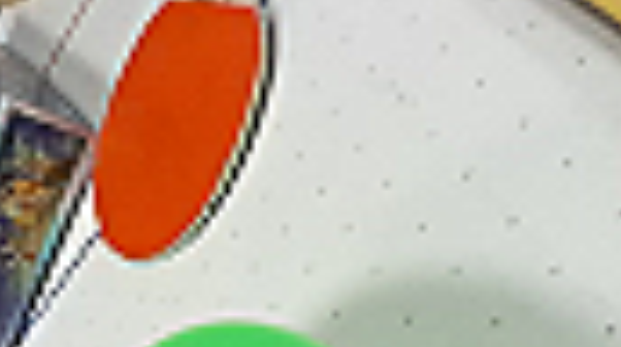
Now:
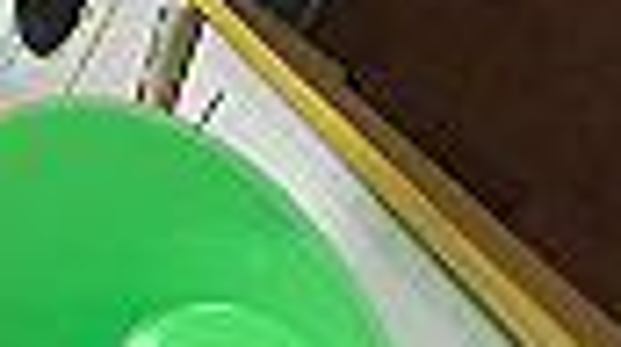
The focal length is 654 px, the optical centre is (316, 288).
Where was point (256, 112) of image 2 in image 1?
out of view
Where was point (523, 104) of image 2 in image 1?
hidden
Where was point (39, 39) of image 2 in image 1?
out of view
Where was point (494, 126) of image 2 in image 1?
hidden
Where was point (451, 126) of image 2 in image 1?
hidden
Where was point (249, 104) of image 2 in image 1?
out of view
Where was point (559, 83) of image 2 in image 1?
out of view
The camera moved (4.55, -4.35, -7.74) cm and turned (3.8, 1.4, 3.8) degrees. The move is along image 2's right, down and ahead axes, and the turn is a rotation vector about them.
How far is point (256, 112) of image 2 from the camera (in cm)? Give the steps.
In image 1: out of view, so can't triangulate
Depth by eye ≈ 38.5 cm
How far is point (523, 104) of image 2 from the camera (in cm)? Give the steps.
In image 1: hidden, so can't triangulate
Depth by eye ≈ 116.4 cm
